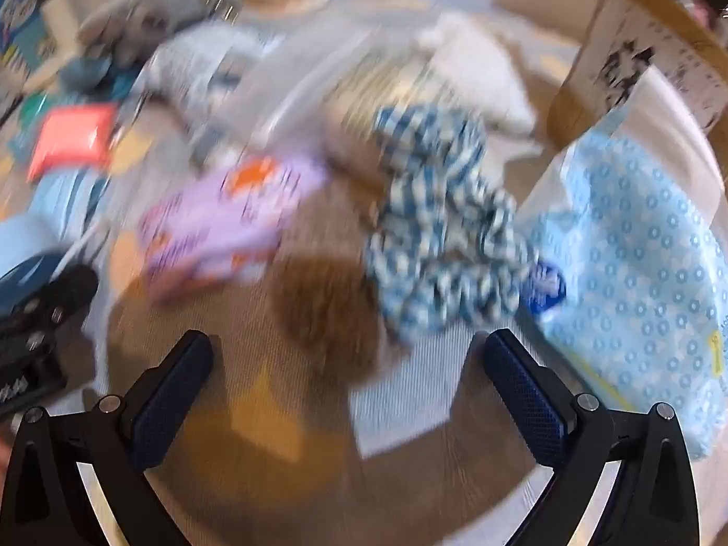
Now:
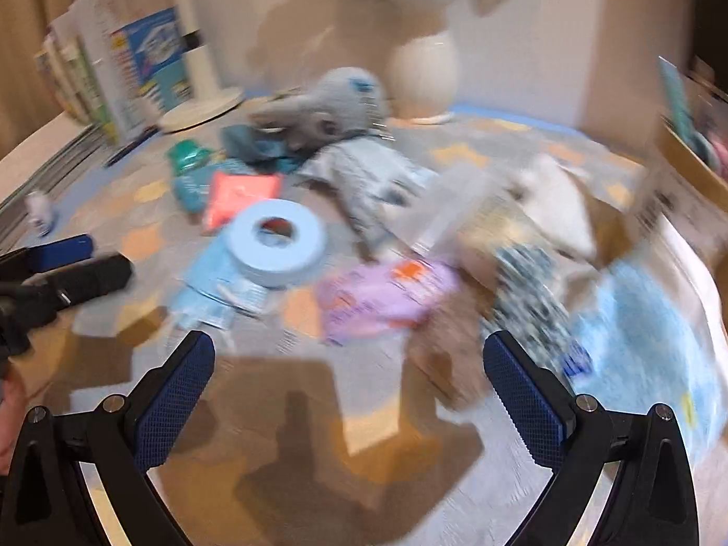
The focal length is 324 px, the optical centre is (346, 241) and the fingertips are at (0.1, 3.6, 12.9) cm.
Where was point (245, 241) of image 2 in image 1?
[61, 188]
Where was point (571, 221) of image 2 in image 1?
[499, 84]
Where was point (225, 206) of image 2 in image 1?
[43, 151]
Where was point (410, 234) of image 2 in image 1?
[250, 123]
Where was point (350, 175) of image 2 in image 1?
[179, 71]
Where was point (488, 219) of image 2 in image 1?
[366, 79]
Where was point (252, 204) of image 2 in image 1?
[75, 140]
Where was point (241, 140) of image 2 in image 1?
[74, 71]
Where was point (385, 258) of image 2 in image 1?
[219, 166]
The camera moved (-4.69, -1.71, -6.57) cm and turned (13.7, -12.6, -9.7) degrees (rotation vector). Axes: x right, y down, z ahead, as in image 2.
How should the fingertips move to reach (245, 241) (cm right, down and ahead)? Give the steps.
In image 1: (61, 188)
Lens distortion: too large to triangulate
Depth ≈ 21.3 cm
Right of the camera ≈ -6.9 cm
Down from the camera ≈ 0.0 cm
From the fingertips = (right, down, depth) − fingertips = (-6.9, 0.0, 21.3) − (0.1, 3.6, 12.9) = (-7.0, -3.6, 8.4) cm
Between the fingers? no
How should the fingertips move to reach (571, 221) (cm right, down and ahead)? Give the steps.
In image 1: (499, 84)
Lens distortion: too large to triangulate
Depth ≈ 19.9 cm
Right of the camera ≈ 16.9 cm
Down from the camera ≈ -1.5 cm
From the fingertips = (right, down, depth) − fingertips = (16.9, -1.5, 19.9) − (0.1, 3.6, 12.9) = (16.8, -5.1, 7.0) cm
Between the fingers? no
